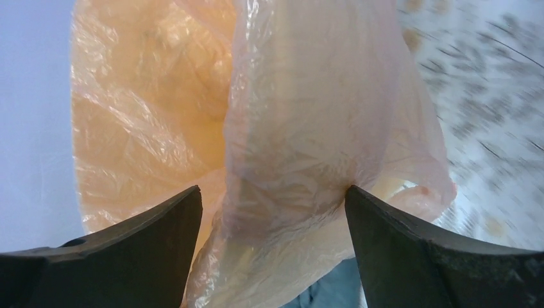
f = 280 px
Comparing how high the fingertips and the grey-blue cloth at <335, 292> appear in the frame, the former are higher.
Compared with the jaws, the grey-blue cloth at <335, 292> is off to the right.
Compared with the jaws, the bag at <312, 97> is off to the right.
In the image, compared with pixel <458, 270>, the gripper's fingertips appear higher.
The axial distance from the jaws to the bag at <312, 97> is 0.025m.
